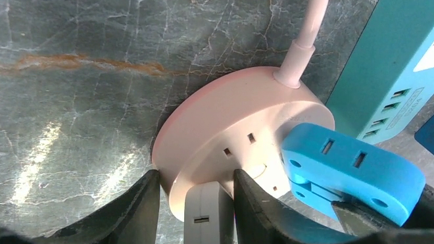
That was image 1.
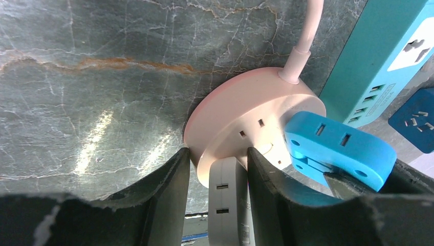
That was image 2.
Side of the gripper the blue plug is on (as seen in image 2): right
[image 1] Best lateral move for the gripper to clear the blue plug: left.
